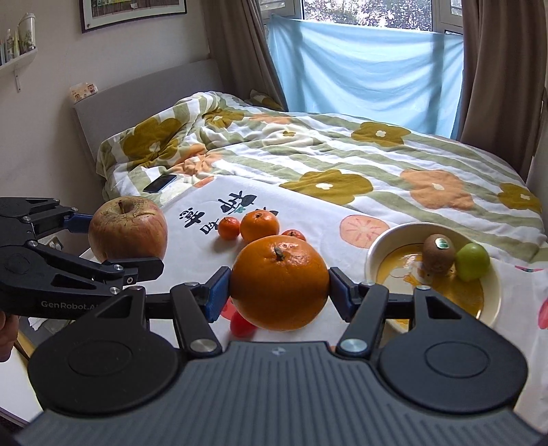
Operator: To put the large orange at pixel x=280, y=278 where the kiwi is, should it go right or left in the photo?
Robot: right
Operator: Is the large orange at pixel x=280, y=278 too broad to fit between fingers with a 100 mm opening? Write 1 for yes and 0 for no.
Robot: 0
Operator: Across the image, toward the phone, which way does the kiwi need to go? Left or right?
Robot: left
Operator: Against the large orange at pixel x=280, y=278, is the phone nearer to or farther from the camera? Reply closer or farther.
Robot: farther
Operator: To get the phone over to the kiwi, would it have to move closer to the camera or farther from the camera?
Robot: closer
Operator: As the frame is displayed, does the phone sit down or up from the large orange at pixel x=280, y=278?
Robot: up
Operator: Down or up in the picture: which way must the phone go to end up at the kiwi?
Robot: down
